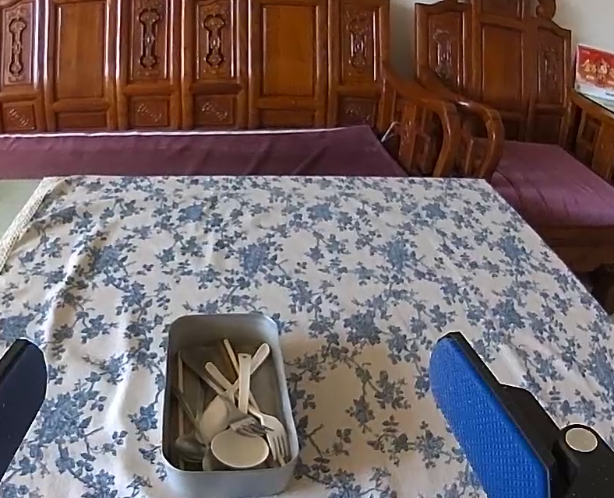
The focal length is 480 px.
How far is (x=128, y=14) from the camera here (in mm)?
1353

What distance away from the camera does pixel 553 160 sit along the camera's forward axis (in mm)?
1490

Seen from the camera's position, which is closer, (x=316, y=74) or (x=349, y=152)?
(x=349, y=152)

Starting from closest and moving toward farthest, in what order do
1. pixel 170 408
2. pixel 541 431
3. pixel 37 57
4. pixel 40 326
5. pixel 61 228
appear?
pixel 541 431 → pixel 170 408 → pixel 40 326 → pixel 61 228 → pixel 37 57

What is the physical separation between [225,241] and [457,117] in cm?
66.0

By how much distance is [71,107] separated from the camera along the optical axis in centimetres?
142.5

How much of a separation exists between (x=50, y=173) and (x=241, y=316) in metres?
0.91

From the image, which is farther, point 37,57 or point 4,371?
point 37,57

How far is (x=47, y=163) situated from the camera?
1.21 meters

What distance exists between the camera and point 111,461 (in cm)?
40.8

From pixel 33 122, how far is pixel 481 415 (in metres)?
1.71

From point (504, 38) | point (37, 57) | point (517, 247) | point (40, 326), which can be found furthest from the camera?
point (504, 38)

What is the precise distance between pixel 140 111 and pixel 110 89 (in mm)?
131

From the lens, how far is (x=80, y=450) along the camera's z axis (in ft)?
1.35

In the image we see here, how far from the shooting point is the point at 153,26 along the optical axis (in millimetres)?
1384

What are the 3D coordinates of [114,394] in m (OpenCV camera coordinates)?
(-0.208, 0.167, 0.485)

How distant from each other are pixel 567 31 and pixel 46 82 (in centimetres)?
198.1

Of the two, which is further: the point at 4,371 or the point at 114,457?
the point at 114,457

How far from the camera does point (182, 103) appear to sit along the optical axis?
1.48 metres

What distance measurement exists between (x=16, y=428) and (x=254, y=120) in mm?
1529

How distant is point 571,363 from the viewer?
582 mm

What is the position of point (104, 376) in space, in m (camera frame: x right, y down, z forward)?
(-0.227, 0.151, 0.502)

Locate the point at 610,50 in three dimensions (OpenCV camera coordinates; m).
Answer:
(1.359, -0.808, 1.652)
